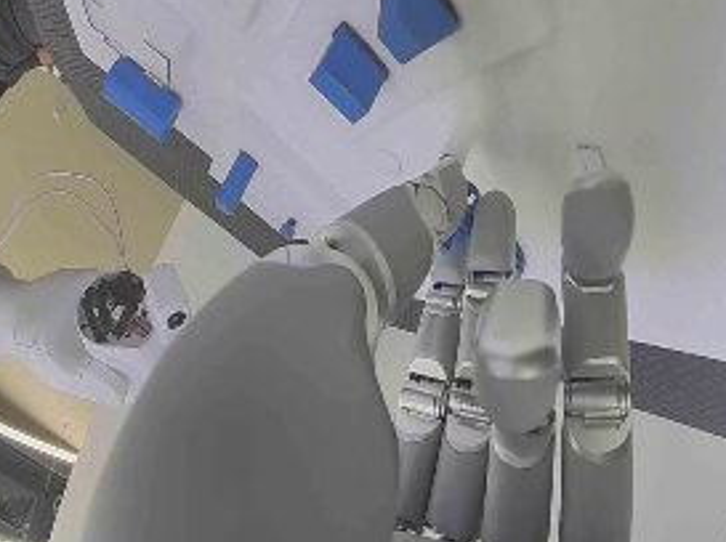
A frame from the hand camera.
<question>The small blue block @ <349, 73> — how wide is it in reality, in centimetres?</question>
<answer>2.0 cm</answer>
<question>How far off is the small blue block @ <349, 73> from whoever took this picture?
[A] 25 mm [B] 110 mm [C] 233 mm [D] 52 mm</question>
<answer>B</answer>
